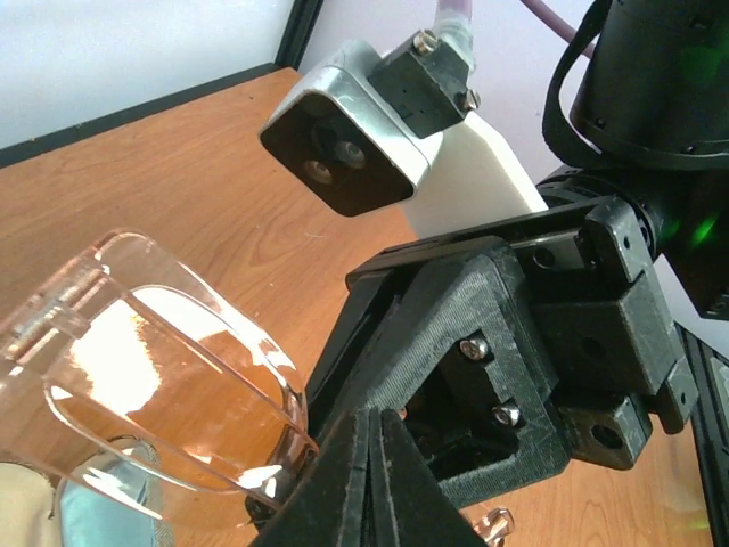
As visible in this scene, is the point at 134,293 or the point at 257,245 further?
the point at 257,245

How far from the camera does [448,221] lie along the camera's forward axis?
0.150 meters

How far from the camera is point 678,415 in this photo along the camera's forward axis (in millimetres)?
113

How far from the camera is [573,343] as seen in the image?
4.57 inches

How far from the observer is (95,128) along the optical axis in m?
0.416

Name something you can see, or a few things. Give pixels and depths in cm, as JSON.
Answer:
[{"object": "orange lens", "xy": [171, 388], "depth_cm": 8.4}]

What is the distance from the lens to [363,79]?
0.369 ft

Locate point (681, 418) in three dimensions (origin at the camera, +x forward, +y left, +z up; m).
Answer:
(0.113, -0.082, -0.037)

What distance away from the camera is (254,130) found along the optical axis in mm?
520

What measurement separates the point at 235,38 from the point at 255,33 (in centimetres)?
4.7

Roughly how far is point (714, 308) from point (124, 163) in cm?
43.5

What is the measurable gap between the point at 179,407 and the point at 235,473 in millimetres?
20

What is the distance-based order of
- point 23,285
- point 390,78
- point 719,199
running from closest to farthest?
point 390,78, point 719,199, point 23,285

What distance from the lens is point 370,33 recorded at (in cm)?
64.1

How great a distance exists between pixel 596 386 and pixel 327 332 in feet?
0.923

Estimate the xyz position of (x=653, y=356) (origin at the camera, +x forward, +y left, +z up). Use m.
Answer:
(0.108, -0.072, -0.020)

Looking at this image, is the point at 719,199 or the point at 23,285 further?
the point at 23,285

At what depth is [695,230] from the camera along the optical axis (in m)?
0.176
